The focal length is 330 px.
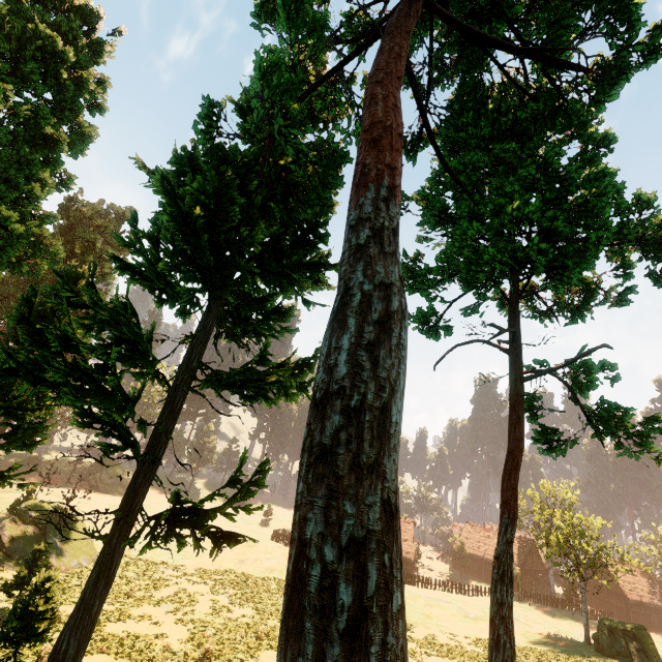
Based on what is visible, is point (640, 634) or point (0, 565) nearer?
point (0, 565)

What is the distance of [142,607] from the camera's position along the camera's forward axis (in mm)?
21375

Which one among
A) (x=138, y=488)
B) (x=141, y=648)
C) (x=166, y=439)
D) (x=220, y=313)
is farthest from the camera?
(x=141, y=648)

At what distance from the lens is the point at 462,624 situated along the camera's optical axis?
102ft

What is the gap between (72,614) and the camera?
9422mm

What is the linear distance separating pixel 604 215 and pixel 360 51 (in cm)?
878

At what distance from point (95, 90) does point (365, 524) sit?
18.3 m

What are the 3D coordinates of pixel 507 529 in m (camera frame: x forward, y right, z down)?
(11.62, 6.19, 6.95)

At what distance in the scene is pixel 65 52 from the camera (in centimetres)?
1148

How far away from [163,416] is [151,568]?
1018 inches

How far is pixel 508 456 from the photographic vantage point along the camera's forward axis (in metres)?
12.6

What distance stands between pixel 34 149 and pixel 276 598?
33031 millimetres

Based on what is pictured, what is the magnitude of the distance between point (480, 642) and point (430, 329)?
2966cm

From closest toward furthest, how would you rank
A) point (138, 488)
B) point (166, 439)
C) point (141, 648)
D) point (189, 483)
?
point (138, 488), point (166, 439), point (141, 648), point (189, 483)

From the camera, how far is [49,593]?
40.1 feet

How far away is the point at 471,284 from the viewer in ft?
39.6

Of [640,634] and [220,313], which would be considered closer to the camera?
[220,313]

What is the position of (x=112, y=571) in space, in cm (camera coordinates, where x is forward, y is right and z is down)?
(998, -659, 725)

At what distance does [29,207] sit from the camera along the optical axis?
11.2 m

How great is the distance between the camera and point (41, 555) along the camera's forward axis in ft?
57.7

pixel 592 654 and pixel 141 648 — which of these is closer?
pixel 141 648

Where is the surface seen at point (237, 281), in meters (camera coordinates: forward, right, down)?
(12.56, -3.55, -1.86)

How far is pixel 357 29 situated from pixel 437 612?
46139 mm
